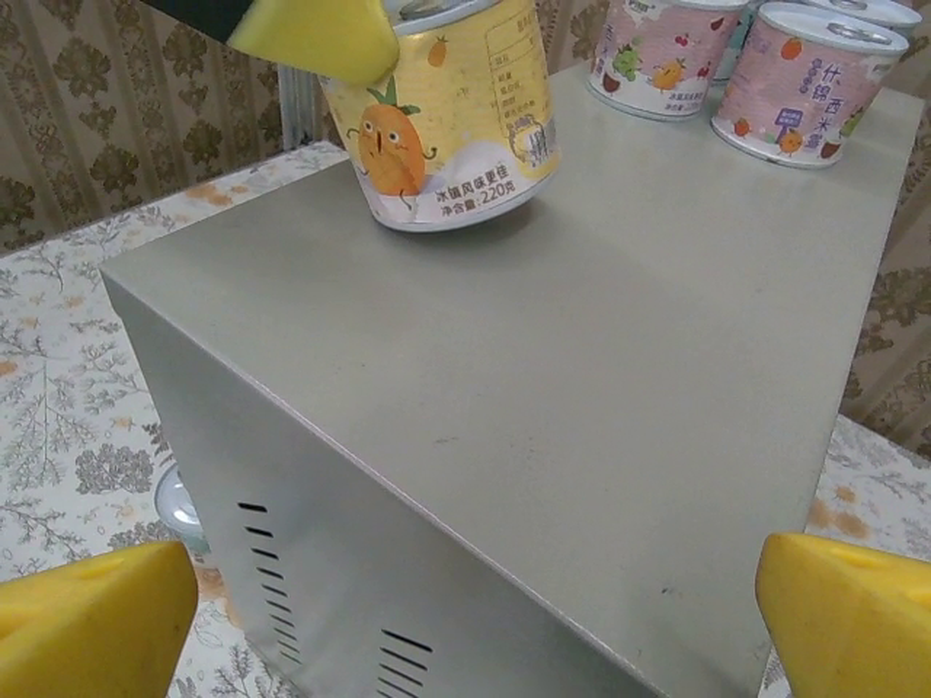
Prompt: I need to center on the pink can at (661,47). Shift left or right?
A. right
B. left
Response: A

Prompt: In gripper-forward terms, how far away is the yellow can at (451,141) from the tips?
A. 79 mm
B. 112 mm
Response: B

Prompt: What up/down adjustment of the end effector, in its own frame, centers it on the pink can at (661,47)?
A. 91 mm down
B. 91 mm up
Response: B

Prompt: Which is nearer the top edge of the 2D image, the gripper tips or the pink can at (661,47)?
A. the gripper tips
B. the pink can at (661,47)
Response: B

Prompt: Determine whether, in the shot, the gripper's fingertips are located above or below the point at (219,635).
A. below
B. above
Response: B

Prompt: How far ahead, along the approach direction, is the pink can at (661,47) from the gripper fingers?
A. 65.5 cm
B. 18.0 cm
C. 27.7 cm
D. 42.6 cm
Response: C

